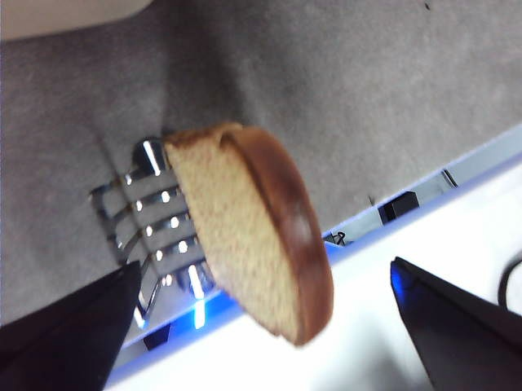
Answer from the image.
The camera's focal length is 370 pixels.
Operator: Can the camera see the rack right now? (Y/N)
Robot: Y
